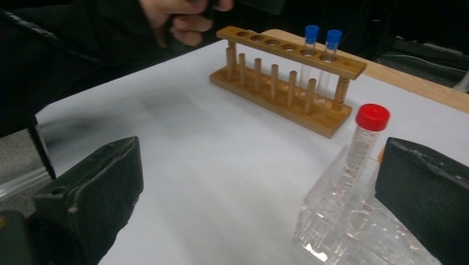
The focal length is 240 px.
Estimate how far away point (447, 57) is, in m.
1.651
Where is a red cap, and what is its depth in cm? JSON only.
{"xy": [373, 115], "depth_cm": 17.0}
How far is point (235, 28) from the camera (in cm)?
41.6
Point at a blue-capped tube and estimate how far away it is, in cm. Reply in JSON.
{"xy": [334, 34], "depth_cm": 29.0}
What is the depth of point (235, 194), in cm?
27.4
